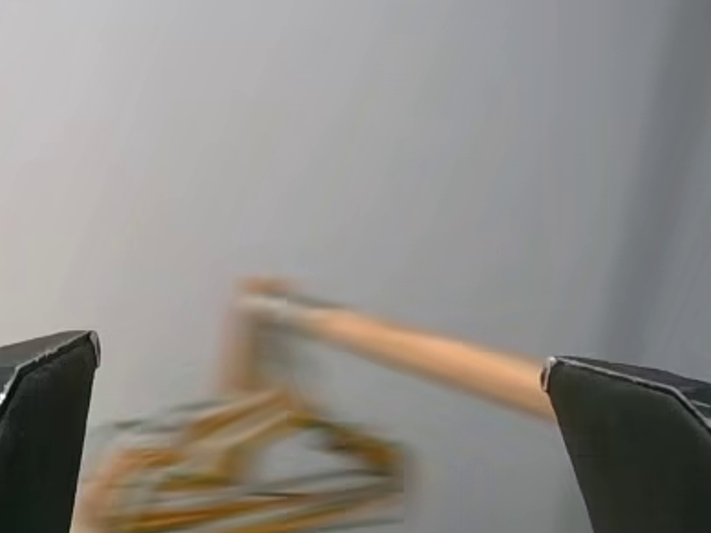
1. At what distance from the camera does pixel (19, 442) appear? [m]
The depth is 0.067m.
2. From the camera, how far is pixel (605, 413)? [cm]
Approximately 9.2cm.
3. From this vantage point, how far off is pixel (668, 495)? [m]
Its depth is about 0.079m.
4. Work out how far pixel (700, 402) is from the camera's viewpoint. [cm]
I'd estimate 7.7cm.
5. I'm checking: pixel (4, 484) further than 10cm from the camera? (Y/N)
N
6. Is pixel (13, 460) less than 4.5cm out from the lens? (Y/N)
N
